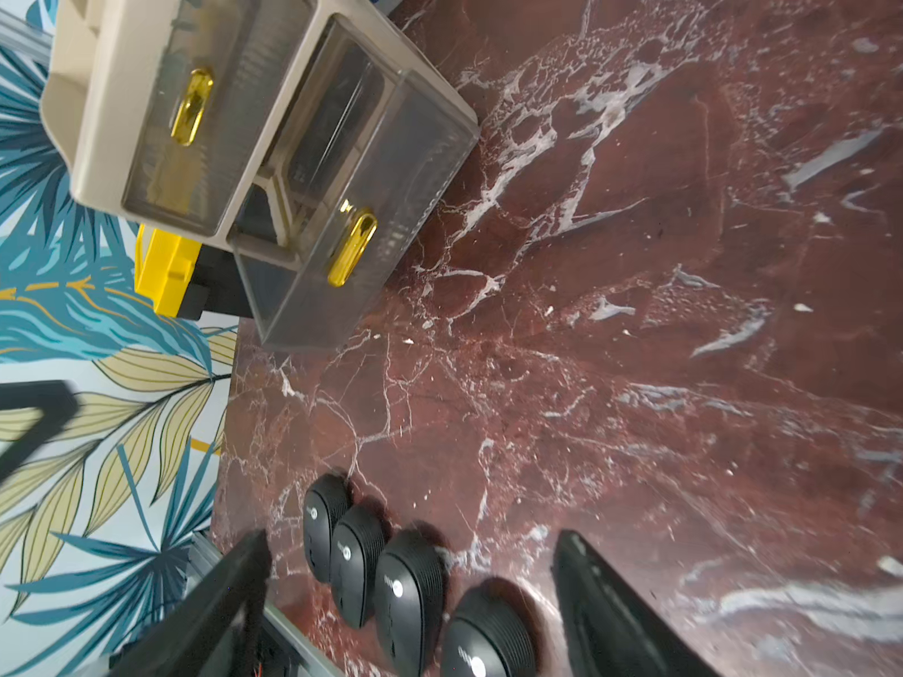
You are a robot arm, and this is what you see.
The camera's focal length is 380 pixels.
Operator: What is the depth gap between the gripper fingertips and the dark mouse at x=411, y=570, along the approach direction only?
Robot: Roughly 120 millimetres
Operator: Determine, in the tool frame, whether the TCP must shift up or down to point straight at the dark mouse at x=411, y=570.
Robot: Down
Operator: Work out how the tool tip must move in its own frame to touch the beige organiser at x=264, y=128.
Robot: Left by 105 millimetres, up by 88 millimetres, forward by 244 millimetres
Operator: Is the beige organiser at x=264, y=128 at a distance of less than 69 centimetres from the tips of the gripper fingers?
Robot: Yes
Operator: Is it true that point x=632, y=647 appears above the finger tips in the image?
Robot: No
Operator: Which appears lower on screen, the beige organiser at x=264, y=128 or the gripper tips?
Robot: The gripper tips
